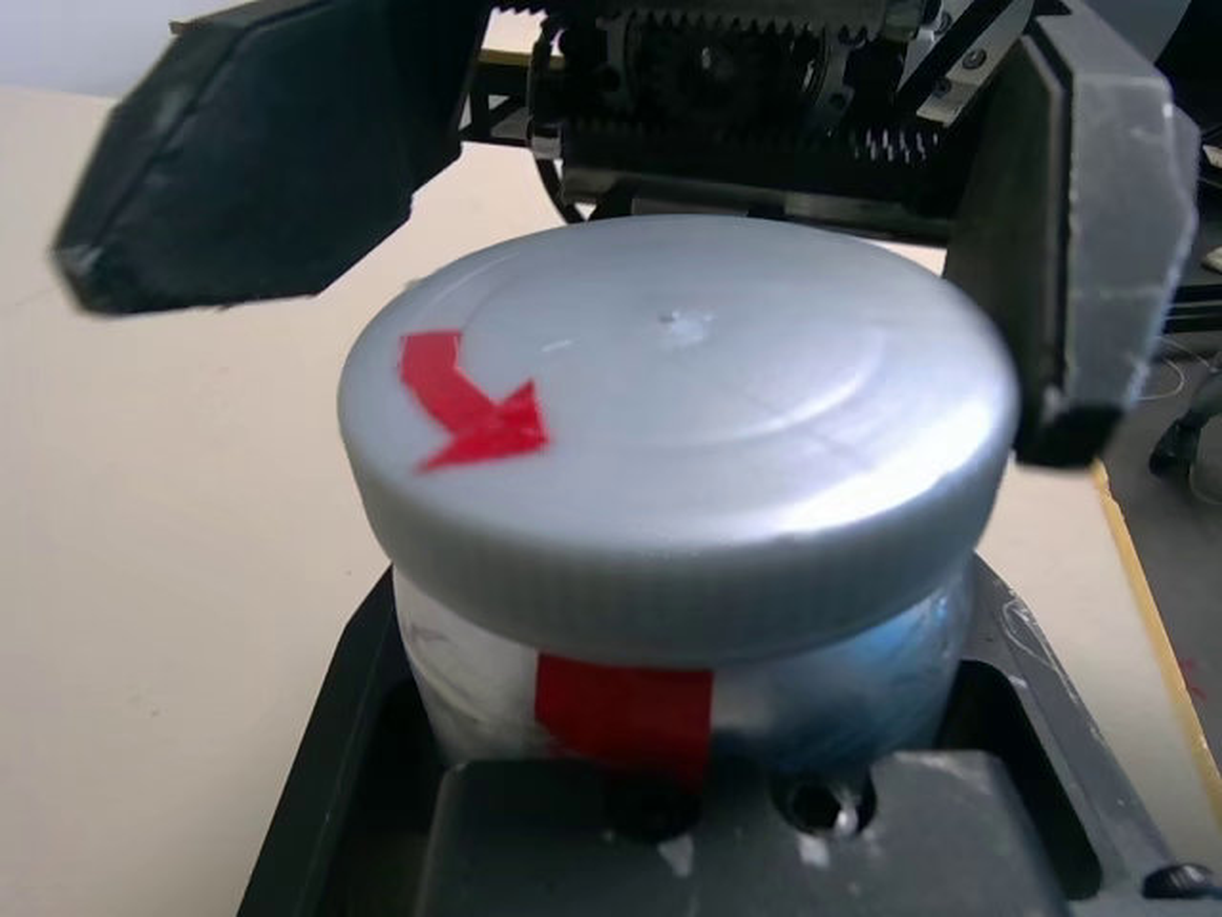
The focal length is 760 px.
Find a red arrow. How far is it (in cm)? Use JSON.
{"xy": [489, 430], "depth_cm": 5.9}
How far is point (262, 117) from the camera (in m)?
0.09
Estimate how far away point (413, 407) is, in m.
0.06
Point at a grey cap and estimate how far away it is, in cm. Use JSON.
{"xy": [646, 440], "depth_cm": 5.7}
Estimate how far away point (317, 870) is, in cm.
6.3
